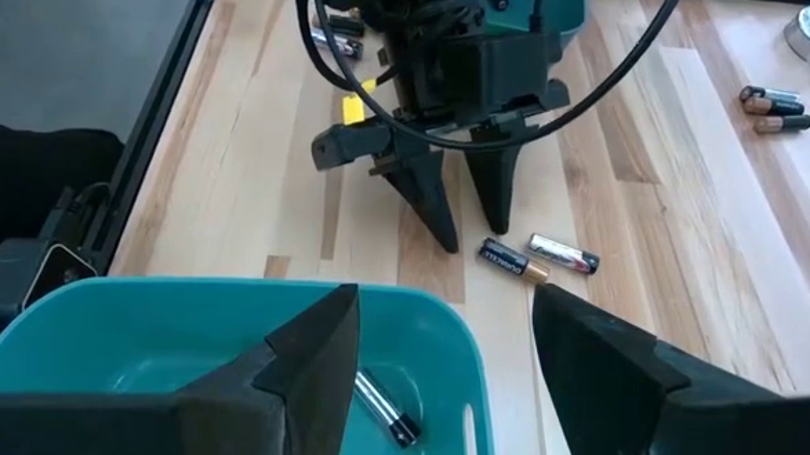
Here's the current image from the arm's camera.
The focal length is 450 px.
Input: does the gripper need to shift left to line up with the silver-and-black battery at 393,419
Answer yes or no.
Output: yes
Input: Given the gripper's current pointing direction, how far ahead of the fingertips is the silver-and-black battery at 393,419? In centimeters, please. Number only.
Output: 9.6
